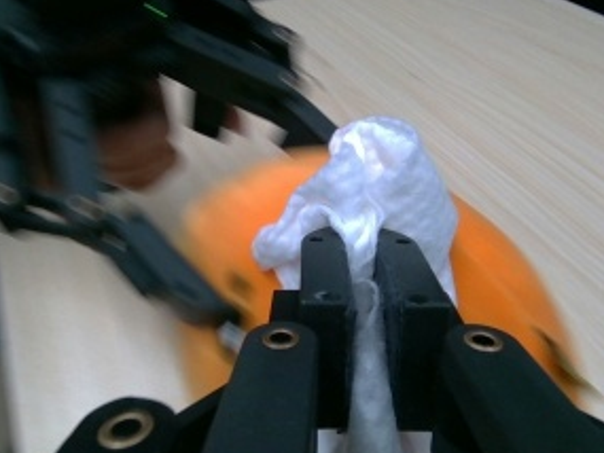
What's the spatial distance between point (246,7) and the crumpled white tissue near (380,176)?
Approx. 10.2 cm
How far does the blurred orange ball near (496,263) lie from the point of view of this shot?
Approx. 12.3 cm
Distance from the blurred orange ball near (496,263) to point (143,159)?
Approx. 14.6 cm
